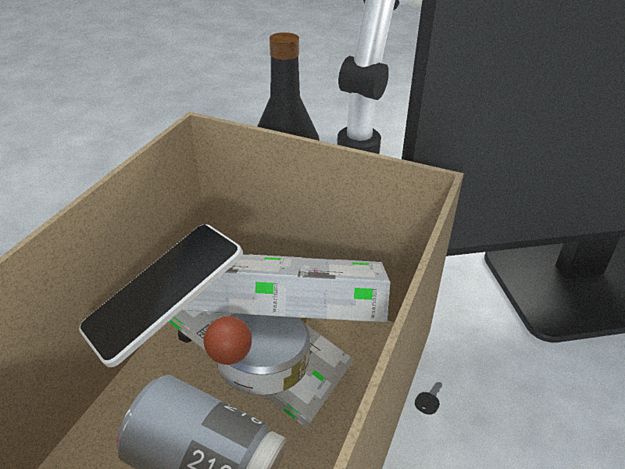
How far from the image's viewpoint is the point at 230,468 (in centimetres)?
39.7

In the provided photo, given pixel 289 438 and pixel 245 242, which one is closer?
pixel 289 438

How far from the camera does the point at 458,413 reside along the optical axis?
0.59 meters

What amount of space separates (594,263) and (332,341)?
0.35 metres

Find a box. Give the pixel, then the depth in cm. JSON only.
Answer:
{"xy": [299, 289], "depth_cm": 50.8}

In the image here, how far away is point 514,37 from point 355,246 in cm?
26.2

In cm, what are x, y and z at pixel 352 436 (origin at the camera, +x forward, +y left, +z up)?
(32.3, -2.3, -11.4)

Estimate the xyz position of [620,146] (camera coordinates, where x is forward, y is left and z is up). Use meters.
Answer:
(0.601, -0.323, 0.092)

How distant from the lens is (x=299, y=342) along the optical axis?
50.7 centimetres

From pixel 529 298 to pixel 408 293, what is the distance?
35.6 centimetres

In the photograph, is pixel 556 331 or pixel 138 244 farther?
pixel 556 331

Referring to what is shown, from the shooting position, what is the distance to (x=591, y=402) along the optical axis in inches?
23.71

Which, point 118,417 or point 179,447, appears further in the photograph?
point 118,417

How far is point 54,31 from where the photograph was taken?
141.6 cm

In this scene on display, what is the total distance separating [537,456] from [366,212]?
0.952 ft

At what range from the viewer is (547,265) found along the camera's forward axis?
2.474 ft

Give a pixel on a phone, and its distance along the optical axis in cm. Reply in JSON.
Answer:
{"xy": [158, 294], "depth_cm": 47.9}

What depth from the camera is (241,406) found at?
588mm

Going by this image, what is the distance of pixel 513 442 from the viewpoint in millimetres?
564

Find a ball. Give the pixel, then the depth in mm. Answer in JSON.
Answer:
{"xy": [227, 340], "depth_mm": 458}

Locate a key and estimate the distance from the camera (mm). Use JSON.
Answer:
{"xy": [429, 400], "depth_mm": 597}
